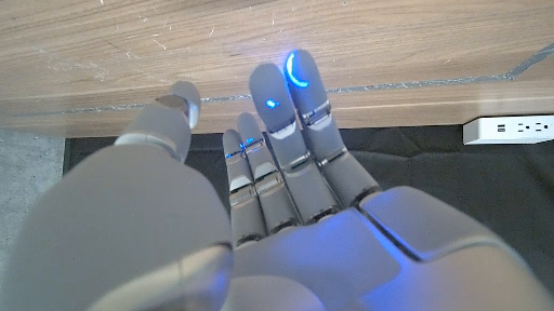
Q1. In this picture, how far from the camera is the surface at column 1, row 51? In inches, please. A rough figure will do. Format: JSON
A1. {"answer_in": 12}

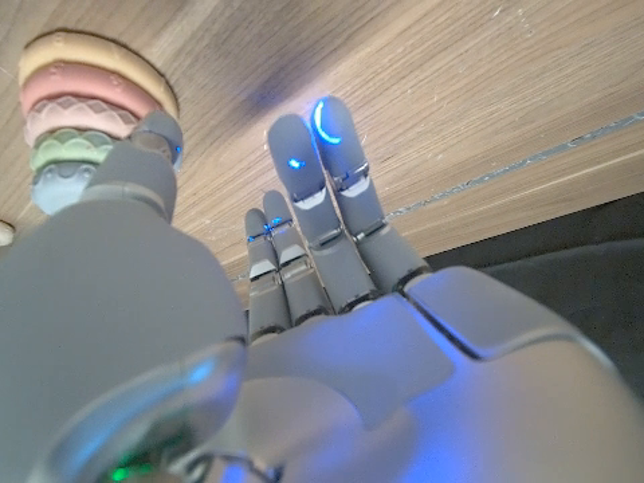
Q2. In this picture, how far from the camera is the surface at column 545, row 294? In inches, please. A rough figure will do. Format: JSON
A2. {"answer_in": 21}

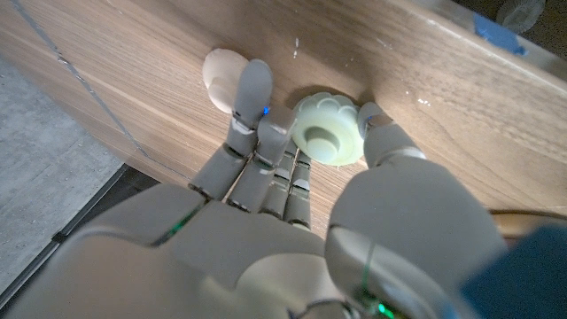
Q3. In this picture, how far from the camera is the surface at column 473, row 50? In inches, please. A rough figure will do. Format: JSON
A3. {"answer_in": 4}

